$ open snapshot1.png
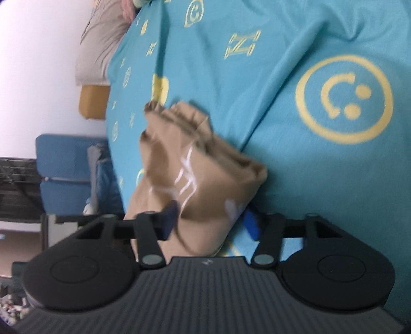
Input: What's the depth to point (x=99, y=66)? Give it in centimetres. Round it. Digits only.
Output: 76
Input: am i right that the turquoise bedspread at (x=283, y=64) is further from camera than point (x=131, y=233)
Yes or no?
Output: Yes.
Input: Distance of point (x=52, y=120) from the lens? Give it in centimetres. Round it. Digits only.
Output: 95
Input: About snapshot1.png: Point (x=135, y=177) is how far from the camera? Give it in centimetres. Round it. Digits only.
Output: 43
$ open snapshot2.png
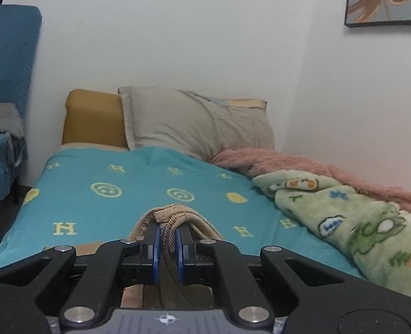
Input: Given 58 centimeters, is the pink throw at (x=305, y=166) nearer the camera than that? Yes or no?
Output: No.
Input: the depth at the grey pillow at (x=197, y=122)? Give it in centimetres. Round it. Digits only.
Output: 115
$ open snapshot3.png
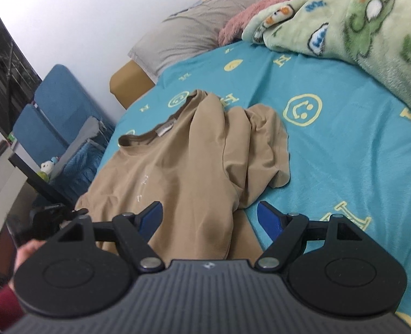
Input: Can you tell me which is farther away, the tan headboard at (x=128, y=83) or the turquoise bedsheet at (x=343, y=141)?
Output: tan headboard
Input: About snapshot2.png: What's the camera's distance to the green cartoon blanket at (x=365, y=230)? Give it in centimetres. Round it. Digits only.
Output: 64
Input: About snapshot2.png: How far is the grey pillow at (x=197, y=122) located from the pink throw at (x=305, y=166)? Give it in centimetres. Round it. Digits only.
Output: 44
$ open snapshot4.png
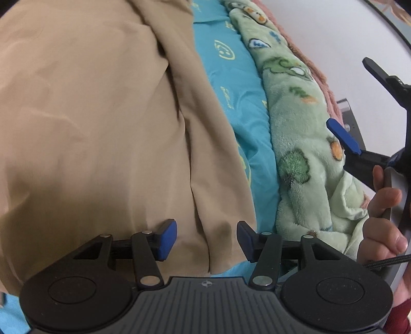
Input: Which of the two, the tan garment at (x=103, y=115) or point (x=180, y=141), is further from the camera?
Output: point (x=180, y=141)
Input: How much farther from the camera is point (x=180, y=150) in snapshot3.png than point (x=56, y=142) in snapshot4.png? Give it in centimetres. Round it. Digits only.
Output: 20
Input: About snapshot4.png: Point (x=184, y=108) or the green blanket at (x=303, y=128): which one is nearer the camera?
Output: point (x=184, y=108)
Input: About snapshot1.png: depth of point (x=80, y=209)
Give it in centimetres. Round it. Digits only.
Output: 133
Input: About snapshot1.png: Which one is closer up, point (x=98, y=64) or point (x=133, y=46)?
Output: point (x=133, y=46)
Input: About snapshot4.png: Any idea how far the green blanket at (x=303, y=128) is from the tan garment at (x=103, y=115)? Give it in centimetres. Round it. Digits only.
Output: 38
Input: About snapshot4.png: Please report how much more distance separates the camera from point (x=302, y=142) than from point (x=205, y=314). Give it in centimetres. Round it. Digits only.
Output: 31
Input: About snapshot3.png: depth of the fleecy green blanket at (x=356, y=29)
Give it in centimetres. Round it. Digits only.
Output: 20
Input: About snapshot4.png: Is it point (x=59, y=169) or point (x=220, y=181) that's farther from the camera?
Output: point (x=220, y=181)
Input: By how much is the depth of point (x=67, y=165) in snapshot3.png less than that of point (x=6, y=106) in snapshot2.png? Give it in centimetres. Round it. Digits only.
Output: 13
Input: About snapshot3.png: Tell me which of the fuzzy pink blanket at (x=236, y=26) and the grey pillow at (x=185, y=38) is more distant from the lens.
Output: grey pillow
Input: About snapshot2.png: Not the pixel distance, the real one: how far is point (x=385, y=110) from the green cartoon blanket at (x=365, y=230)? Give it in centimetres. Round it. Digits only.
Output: 58
